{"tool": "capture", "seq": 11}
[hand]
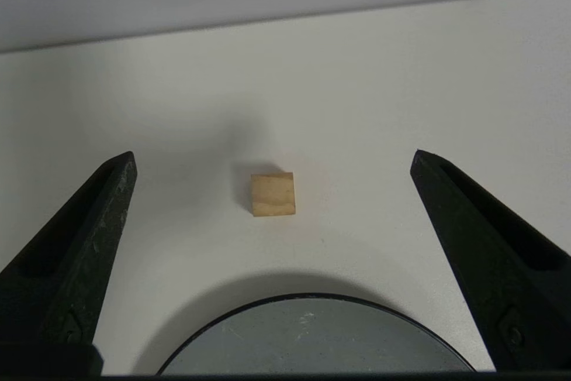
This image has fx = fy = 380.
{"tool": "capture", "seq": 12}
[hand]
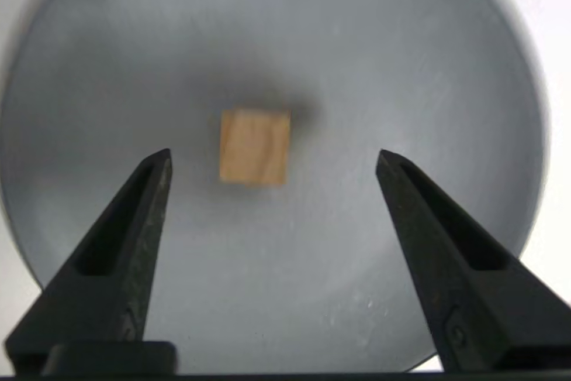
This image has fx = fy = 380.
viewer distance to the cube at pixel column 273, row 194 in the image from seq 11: 23 centimetres.
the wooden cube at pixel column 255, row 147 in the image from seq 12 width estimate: 3 centimetres.
